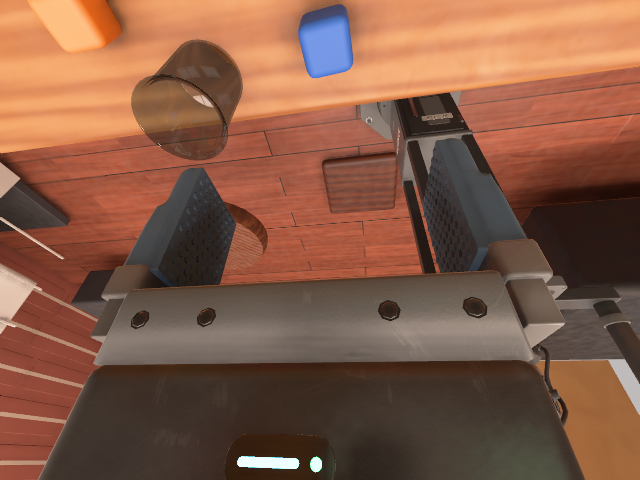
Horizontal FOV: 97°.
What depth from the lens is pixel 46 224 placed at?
66.45 inches

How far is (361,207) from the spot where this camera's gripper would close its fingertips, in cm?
142.9

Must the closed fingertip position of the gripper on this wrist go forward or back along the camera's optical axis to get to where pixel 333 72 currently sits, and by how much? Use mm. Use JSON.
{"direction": "forward", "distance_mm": 123}

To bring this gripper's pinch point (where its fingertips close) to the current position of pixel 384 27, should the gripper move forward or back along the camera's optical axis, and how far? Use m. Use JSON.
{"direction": "forward", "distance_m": 0.130}

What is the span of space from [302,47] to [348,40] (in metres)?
0.039

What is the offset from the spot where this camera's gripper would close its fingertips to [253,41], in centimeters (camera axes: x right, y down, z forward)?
(-6.4, -16.7, 14.2)

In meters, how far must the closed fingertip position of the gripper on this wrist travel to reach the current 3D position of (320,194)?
1.421

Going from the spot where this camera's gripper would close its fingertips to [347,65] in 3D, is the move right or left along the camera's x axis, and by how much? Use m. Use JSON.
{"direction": "right", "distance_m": 0.024}

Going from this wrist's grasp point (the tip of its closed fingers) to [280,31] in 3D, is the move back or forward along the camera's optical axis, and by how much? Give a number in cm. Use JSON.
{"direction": "forward", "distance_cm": 13.5}

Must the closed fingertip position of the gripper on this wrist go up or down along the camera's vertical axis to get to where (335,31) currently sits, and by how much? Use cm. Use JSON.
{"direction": "up", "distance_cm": 14.4}

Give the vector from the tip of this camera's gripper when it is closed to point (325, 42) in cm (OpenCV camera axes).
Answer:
(0.5, -14.0, 10.4)

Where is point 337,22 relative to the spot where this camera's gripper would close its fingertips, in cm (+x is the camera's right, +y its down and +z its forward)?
(1.4, -14.9, 9.4)

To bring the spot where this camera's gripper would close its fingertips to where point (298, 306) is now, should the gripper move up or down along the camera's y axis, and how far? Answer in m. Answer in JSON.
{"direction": "down", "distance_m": 0.039}

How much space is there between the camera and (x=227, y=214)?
0.139 meters

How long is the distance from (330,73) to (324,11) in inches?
1.79

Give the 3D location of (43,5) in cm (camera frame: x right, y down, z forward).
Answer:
(-21.5, -18.2, 21.9)

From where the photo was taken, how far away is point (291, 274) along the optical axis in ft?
7.261

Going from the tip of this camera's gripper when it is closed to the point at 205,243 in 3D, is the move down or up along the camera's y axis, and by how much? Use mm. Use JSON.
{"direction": "down", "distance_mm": 25}

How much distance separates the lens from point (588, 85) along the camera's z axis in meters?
1.056

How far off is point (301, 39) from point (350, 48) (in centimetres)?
4.2
